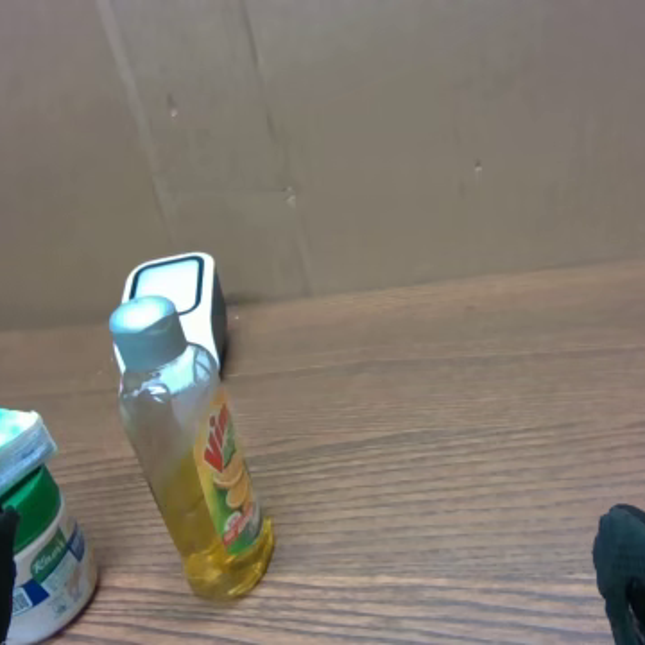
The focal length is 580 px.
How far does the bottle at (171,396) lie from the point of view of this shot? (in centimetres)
26.1 cm

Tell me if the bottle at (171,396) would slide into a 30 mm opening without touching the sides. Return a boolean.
false

